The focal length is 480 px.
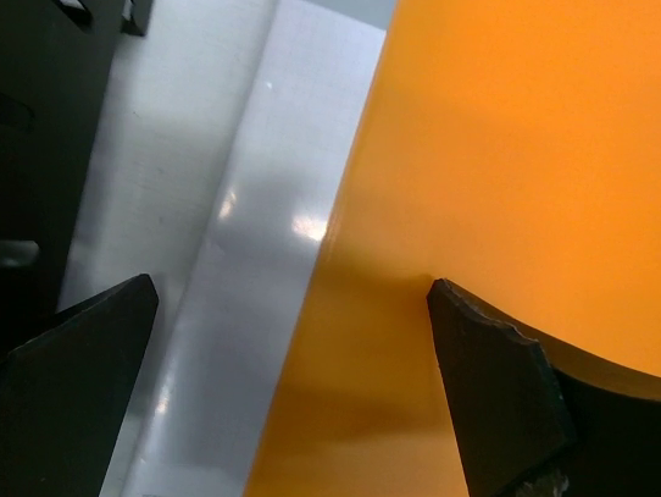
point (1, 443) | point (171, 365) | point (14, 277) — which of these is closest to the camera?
point (1, 443)

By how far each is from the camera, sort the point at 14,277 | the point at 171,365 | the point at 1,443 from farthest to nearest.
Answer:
the point at 171,365, the point at 14,277, the point at 1,443

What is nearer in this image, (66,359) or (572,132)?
(66,359)

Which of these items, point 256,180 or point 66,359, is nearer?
point 66,359

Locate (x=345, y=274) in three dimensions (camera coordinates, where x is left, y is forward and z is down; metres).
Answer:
(-0.005, 0.151, 0.008)

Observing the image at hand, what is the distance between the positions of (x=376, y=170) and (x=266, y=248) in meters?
0.04

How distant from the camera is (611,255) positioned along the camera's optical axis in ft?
0.52

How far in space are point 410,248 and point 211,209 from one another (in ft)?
0.21

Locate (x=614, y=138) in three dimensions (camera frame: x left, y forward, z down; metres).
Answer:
(-0.093, 0.158, -0.036)

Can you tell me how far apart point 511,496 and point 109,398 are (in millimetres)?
90

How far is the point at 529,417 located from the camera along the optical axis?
0.08 m

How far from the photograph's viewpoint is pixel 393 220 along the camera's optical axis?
0.15m

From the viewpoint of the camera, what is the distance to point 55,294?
5.36 inches

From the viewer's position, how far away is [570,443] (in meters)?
0.07

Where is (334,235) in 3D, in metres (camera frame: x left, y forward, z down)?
(-0.001, 0.151, -0.004)

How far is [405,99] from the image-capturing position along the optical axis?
153 millimetres

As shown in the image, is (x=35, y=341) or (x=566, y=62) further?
(x=566, y=62)

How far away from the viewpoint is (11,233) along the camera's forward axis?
0.351 feet

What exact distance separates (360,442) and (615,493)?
0.317 ft

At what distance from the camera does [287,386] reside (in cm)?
15.0

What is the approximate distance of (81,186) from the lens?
5.14 inches

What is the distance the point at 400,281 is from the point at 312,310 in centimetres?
2.9
